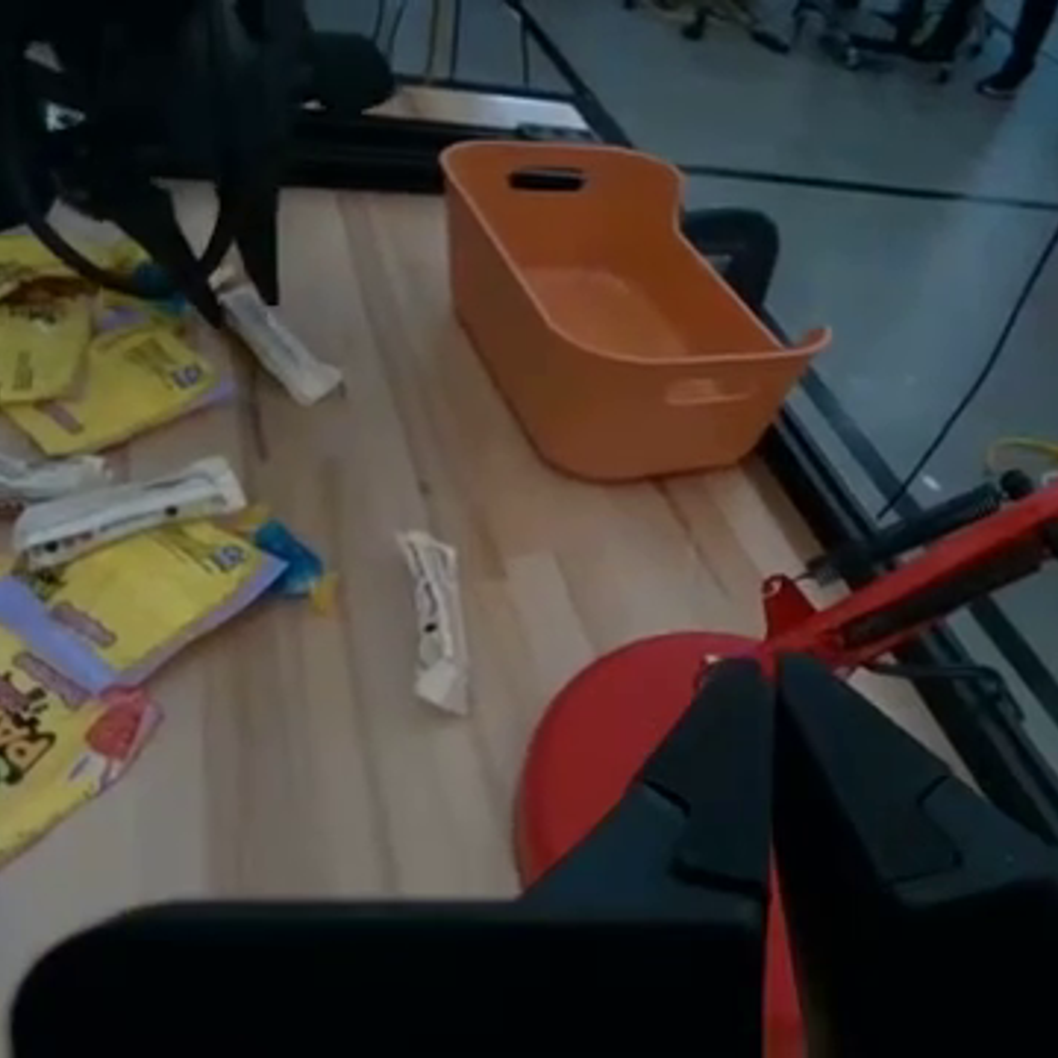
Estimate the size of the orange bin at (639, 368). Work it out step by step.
Actual size ≈ 21.9 cm
Opposite edges: (459, 148), (740, 457)
Apparent size = √((740 - 459)² + (457 - 148)²) = 418 px
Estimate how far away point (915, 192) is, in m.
3.37
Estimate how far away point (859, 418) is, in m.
2.18
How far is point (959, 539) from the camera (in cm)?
27.7
